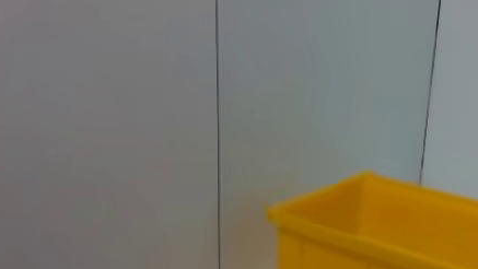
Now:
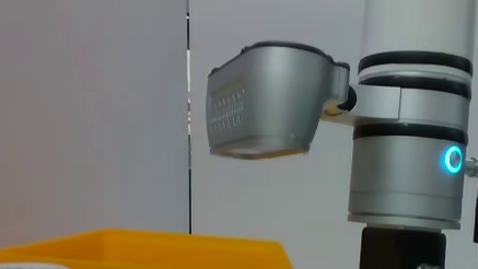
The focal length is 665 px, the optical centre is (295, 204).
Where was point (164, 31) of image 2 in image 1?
out of view
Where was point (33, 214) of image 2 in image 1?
[296, 153]
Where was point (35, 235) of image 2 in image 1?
[297, 173]
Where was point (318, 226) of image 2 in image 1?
out of view
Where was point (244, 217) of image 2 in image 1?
out of view
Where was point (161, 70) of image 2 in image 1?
out of view
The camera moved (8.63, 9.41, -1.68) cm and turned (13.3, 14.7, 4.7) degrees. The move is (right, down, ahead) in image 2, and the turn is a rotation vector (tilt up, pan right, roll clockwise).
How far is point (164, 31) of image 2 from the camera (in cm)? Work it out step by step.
Same point in image 1: out of view, so can't triangulate
Estimated depth ≈ 83.2 cm
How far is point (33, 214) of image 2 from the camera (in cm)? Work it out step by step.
Same point in image 1: (296, 153)
Lens distortion: small
Without the rotation = (296, 153) rotated by (-13.3, -14.7, -4.7) degrees = (122, 317)
Parallax in y = 317 - 214 = 103 px
Pixels from centre = 317 - 204 = 113 px
Depth = (focal length · move down - pixels from centre · move ahead) / parallax = (665 · 9.41 - 113 · (-1.68)) / 103 = (6257.65 - (-189.84)) / 103 = 6447.49 / 103 = 62.6 cm
